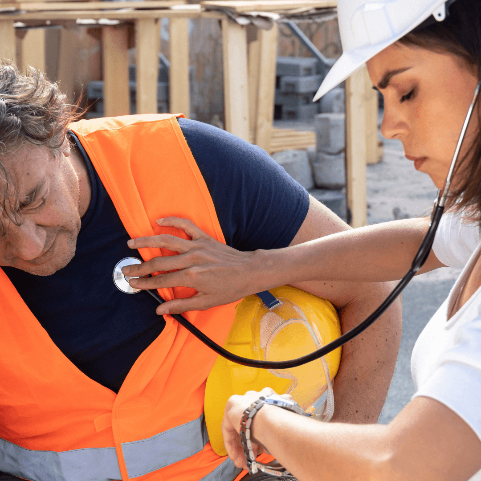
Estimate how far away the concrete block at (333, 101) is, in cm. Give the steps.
Endpoints: (318, 102), (345, 102)
Physical size ≈ 27.3 cm
Size in pixels = 345 - 318 = 27 px
Focal length ≈ 740 px
Depth = focal length * physical size / size in pixels = 740 * 27.3 / 27 = 748.2 cm
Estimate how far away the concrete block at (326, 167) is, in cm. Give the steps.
Endpoints: (328, 154), (328, 188)
Physical size ≈ 27.0 cm
Size in pixels = 188 - 154 = 34 px
Depth = focal length * physical size / size in pixels = 740 * 27.0 / 34 = 587.6 cm
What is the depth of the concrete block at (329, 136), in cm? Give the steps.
Endpoints: (329, 113), (329, 153)
Physical size ≈ 31.9 cm
Size in pixels = 153 - 113 = 40 px
Depth = focal length * physical size / size in pixels = 740 * 31.9 / 40 = 590.1 cm
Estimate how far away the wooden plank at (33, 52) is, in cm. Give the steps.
Endpoints: (40, 28), (41, 71)
Physical size ≈ 29.6 cm
Size in pixels = sqrt((41 - 40)^2 + (71 - 28)^2) = 43 px
Depth = focal length * physical size / size in pixels = 740 * 29.6 / 43 = 509.4 cm
